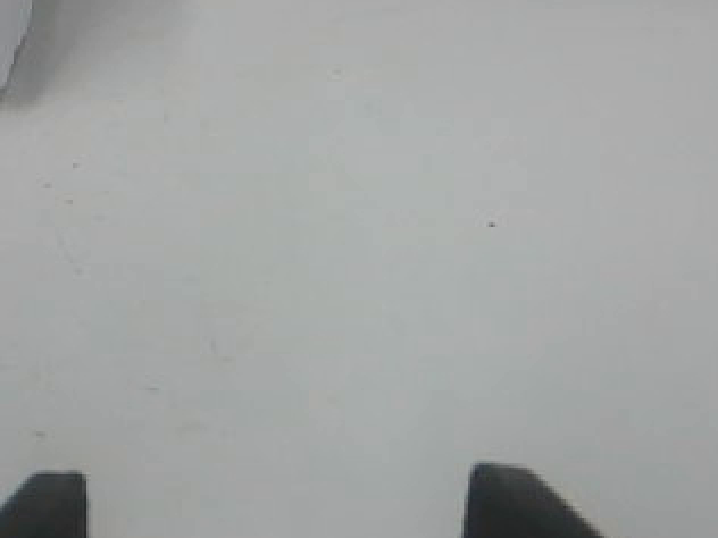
Identify whichever of the point at <114, 477> and the point at <391, 275> lies farther from the camera.
point at <391, 275>

distance from camera to the point at <532, 466>, in cm? Roughly is fine. Leave out the unit.
42

Of the point at <666, 273> and the point at <376, 51>, which lies nearer to the camera?
point at <666, 273>

What's the z-distance of the point at <664, 57> from the camera, in cm? Roughly is fine. Leave out the unit.
58

Quick one: depth of the point at <328, 116>, in cm? Roughly is fine. Leave out the unit.
54

What is the true 3D distance from the point at <664, 57> to the point at <666, 273>, in cm? Roughly is fine. Leave out the unit.
15

How far apart, point to point, are the point at <391, 275> and the point at <532, 466>, in cm? Roughly is fine. Leave out the unit.
10

